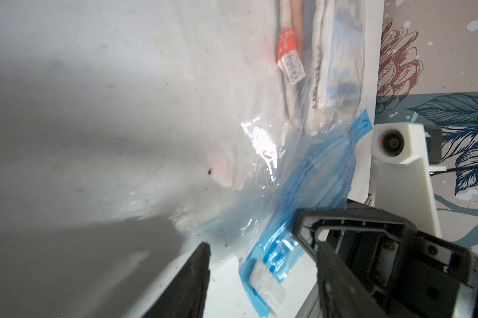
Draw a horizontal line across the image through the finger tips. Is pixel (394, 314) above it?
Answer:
no
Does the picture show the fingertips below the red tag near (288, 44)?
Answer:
yes
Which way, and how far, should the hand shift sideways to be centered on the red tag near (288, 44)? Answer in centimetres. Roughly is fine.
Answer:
right 2
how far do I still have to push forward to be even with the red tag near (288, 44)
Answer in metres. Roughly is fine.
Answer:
0.09
